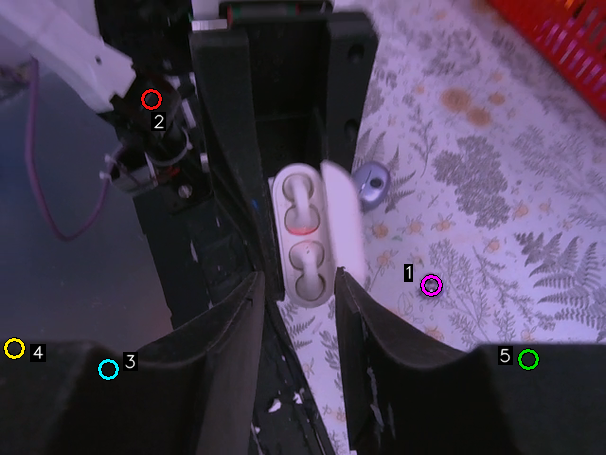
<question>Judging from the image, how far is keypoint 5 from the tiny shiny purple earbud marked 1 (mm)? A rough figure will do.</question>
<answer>It's about 430 mm.</answer>
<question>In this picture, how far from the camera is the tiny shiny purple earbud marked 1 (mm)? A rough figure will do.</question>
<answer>Somewhere near 440 mm.</answer>
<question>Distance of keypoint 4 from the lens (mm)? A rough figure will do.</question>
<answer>About 35 mm from the camera.</answer>
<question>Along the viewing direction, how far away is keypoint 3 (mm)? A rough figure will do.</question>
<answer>37 mm.</answer>
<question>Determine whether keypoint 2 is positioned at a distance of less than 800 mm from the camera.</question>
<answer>Yes.</answer>
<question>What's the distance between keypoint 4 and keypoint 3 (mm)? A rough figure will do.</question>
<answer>Somewhere around 9 mm.</answer>
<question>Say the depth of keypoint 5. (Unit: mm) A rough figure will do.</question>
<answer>34 mm from the camera.</answer>
